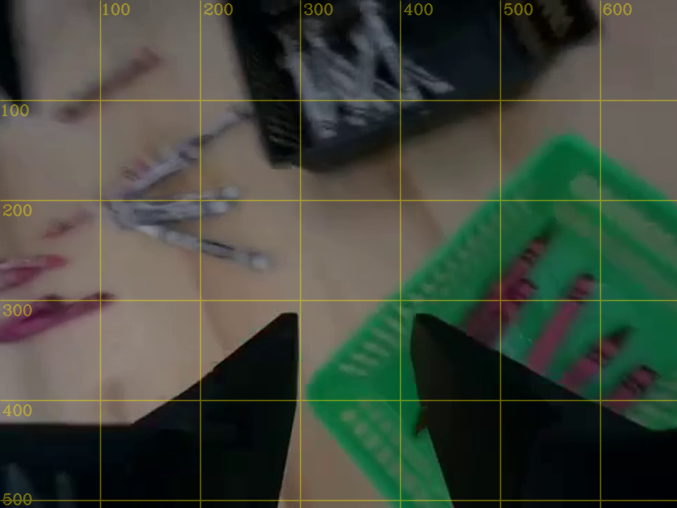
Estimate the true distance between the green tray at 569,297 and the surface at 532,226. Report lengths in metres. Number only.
0.038
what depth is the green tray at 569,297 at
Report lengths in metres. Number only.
0.217
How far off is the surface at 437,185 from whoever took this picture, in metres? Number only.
0.249
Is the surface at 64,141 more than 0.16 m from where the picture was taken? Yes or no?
Yes
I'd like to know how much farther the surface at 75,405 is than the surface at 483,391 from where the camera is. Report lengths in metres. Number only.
0.197
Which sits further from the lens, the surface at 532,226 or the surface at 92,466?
surface at 532,226
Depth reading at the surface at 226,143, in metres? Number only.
0.285
